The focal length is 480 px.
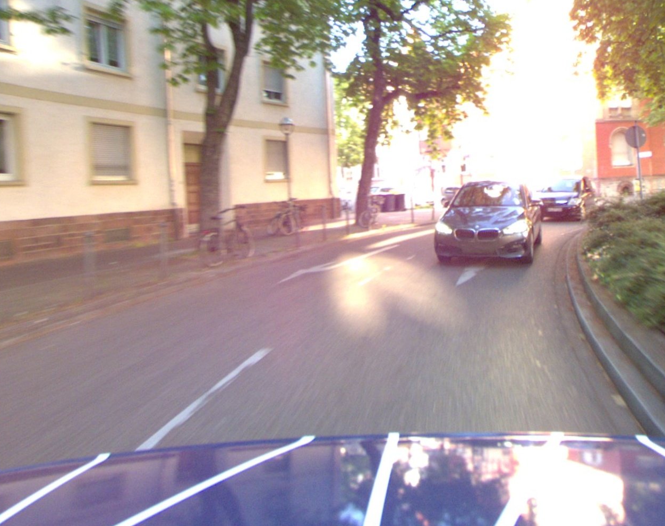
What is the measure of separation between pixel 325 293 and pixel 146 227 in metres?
8.69

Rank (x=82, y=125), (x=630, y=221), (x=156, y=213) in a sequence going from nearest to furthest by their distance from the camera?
(x=630, y=221) < (x=82, y=125) < (x=156, y=213)

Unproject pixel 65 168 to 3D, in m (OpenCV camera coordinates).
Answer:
(-6.45, -2.38, 12.66)

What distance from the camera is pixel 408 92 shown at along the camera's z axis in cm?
2054

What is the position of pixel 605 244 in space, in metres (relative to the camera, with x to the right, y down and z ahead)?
(4.44, -0.27, 7.34)

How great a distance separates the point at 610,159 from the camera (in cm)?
3020

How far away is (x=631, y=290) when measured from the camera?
4572 millimetres

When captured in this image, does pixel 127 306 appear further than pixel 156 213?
No

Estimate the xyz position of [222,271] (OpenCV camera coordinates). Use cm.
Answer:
(-213, 12, 1024)

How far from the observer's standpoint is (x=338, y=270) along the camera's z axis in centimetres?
990

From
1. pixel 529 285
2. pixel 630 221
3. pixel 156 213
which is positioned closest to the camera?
pixel 529 285

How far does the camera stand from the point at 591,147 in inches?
1194

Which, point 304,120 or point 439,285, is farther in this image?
point 304,120

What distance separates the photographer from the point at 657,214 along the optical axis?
9.26 m

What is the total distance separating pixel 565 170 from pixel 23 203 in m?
32.0

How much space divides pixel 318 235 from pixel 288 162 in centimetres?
475

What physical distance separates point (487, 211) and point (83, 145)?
10281 mm

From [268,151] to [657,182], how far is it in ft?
92.3

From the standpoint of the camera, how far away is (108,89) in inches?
527

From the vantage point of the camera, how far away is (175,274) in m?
10.3

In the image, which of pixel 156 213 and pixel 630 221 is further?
pixel 156 213

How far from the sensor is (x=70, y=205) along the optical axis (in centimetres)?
1287

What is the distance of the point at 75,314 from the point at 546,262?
26.4ft
